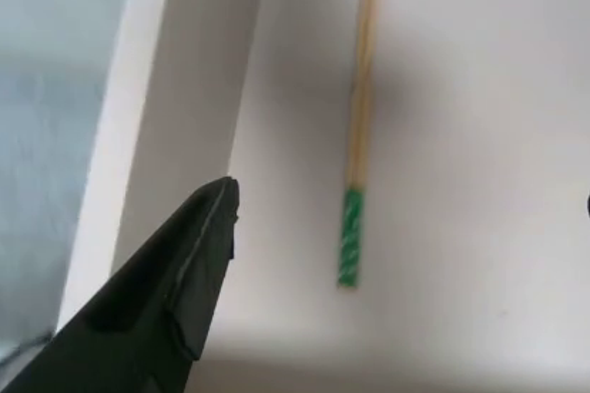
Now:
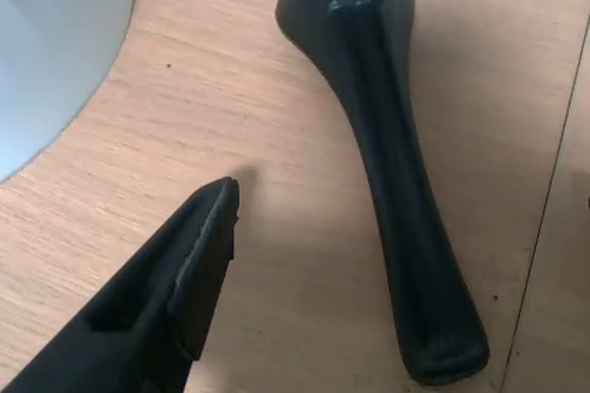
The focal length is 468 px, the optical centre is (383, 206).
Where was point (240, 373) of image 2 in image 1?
out of view
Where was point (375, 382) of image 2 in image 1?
out of view
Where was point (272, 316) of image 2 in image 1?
out of view
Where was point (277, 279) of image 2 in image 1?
out of view
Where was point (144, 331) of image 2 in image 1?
on the gripper
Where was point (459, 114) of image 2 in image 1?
out of view
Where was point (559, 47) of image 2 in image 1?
out of view
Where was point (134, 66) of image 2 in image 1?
out of view
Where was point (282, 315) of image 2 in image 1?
out of view
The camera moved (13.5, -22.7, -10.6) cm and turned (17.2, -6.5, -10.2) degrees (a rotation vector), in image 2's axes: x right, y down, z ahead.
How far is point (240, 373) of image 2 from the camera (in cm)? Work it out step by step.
Match in image 1: out of view, so can't triangulate
Depth ≈ 12.9 cm
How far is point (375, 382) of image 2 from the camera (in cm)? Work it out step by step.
Match in image 1: out of view, so can't triangulate
Depth ≈ 12.8 cm
